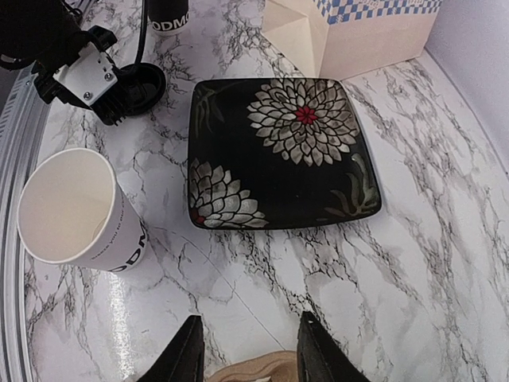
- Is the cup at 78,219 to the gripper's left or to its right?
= left
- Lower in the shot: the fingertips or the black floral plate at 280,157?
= the fingertips
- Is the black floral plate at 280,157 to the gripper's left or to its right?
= right
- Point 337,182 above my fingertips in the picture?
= yes
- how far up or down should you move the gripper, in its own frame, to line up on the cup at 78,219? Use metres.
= down by 0.035
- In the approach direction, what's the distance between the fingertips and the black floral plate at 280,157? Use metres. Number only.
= 0.219
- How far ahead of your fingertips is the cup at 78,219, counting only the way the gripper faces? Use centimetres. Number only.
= 12.7
